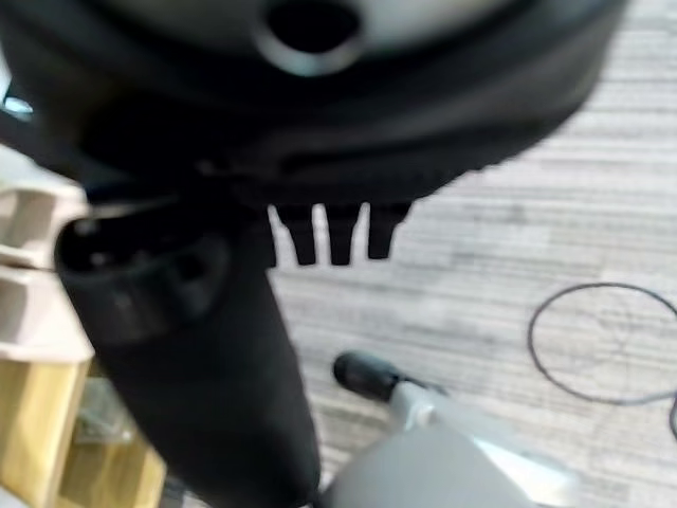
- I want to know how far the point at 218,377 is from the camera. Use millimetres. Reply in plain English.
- Looks like 73 millimeters.
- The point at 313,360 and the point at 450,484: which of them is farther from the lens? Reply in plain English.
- Probably the point at 313,360.
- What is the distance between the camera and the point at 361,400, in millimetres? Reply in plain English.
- 511 millimeters from the camera.
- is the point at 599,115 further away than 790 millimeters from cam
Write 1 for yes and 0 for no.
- 0
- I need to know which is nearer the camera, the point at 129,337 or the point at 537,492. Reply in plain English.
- The point at 129,337 is nearer the lens.
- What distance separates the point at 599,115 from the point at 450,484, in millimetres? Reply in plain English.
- I'd say 622 millimeters.
